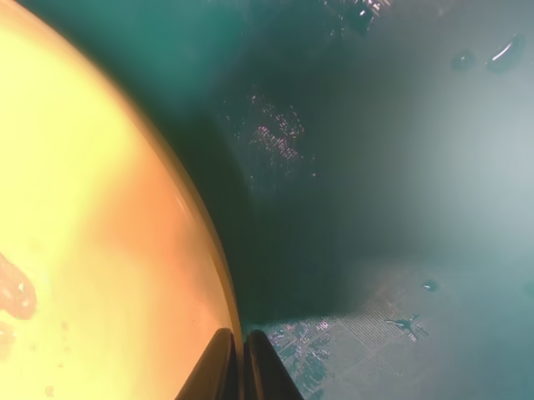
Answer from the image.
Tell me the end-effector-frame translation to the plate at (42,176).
left: 2.2 inches / up: 1.4 inches / forward: 1.1 inches

